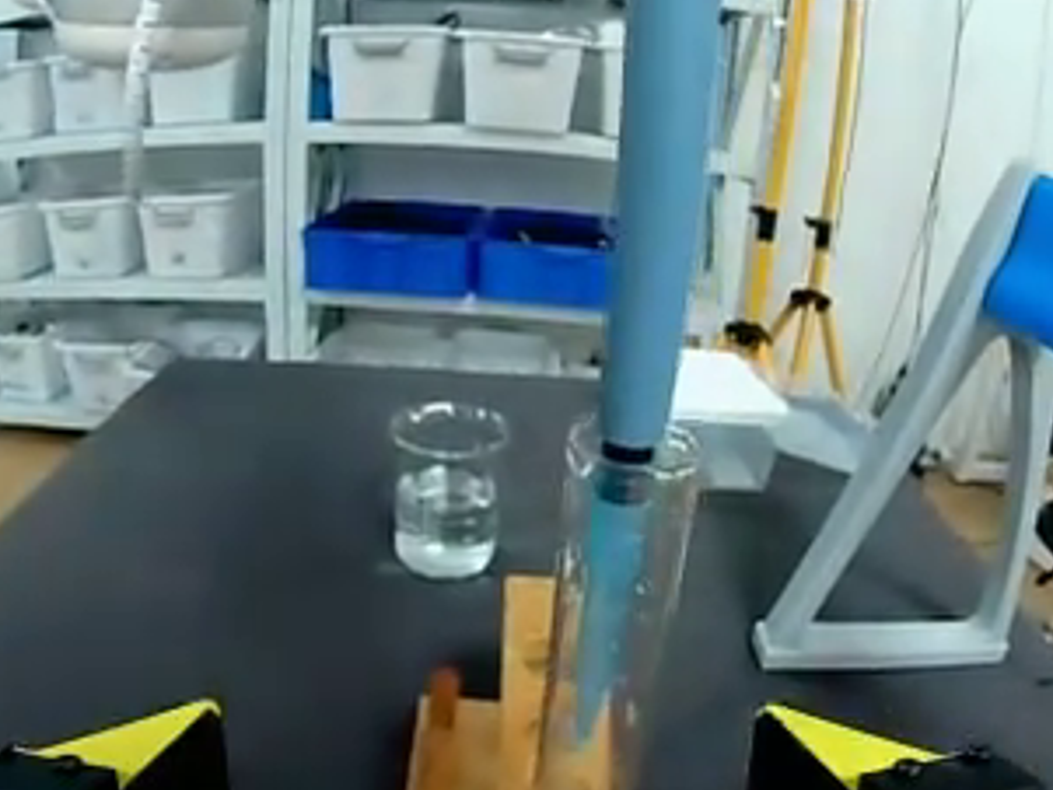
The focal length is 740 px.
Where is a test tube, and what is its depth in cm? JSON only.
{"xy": [624, 568], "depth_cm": 10.8}
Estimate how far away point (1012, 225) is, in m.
0.247
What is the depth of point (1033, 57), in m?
1.833
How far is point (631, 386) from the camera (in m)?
0.098
